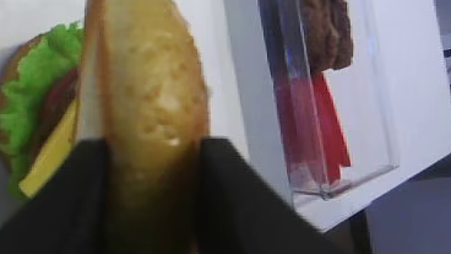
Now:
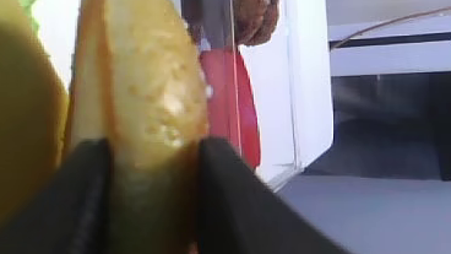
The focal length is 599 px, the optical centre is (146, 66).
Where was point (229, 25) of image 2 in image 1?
[304, 58]
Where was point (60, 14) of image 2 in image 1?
hidden
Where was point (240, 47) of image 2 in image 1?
[325, 72]
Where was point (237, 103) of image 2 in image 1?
[316, 117]
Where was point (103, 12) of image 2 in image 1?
moved
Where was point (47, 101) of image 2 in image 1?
hidden
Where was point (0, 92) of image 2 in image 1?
hidden
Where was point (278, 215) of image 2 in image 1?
on the gripper
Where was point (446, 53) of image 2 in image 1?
out of view
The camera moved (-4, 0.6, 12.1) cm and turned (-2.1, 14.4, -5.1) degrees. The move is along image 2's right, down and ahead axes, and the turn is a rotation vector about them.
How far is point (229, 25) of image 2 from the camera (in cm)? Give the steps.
Match in image 1: (304, 58)
Lens distortion: small
With the camera's turn undone = (304, 58) rotated by (2.1, -14.4, 5.1) degrees = (151, 44)
Parallax in x = 151 - 229 = -78 px
Pixels from centre = 151 - 146 = 5 px
Depth = (focal length * move right - pixels from centre * move ahead) / parallax = (599 * (-4) - 5 * 12.1) / (-78) = (-2396 - 60.5) / (-78) = -2456.5 / (-78) = 31.5 cm
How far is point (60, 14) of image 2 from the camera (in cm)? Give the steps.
Match in image 1: hidden, so can't triangulate
Depth by eye ~ 26.4 cm
